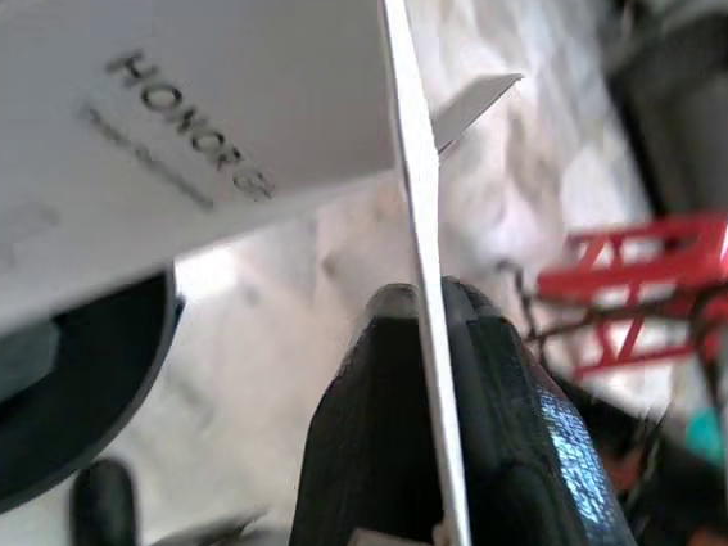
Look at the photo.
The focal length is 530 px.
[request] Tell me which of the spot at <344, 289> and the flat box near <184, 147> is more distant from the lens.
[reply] It would be the spot at <344, 289>.
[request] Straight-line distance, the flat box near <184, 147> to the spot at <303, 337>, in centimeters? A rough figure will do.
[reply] roughly 72 cm
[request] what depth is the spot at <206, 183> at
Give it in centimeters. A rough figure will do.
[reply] I'd say 14 cm.
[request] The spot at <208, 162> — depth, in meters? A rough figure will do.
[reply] 0.13 m from the camera.
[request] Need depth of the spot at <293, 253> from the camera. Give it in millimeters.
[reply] Depth: 846 mm.
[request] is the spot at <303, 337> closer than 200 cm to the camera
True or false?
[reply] True
